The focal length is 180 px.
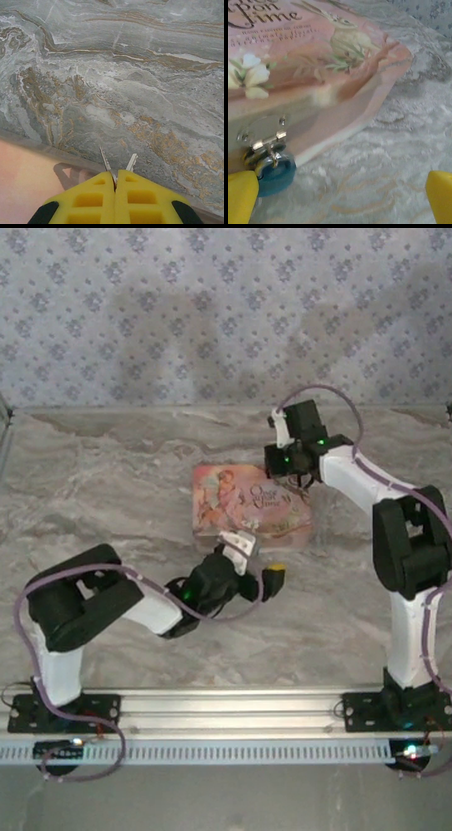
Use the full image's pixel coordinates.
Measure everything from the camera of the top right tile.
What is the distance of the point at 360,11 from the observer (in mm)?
429

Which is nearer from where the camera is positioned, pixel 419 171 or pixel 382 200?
pixel 382 200

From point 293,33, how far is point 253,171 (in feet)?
0.28

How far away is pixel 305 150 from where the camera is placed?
12.8 cm

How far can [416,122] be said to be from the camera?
0.22 metres

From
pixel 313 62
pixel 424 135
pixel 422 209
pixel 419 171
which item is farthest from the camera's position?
pixel 424 135

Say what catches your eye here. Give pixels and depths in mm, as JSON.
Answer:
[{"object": "hasp", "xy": [264, 134], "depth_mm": 85}, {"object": "pink box", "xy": [328, 70], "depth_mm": 100}, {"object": "padlock", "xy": [275, 172], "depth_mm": 96}]

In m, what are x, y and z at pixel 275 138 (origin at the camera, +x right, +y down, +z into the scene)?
(-0.033, 0.013, 0.093)

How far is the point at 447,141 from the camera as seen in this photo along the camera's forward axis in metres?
0.21

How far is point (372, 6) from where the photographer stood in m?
0.48

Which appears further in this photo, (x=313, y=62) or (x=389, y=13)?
(x=389, y=13)

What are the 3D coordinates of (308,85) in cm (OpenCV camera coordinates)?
(-1.5, -1.3, 8.9)

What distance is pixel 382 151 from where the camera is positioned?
6.97 inches

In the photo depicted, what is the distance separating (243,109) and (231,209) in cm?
4.1

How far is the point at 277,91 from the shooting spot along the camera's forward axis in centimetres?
8.1

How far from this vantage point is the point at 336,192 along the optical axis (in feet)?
0.46

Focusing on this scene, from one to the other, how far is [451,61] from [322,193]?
1.222 feet

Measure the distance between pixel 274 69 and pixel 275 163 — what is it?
46 mm
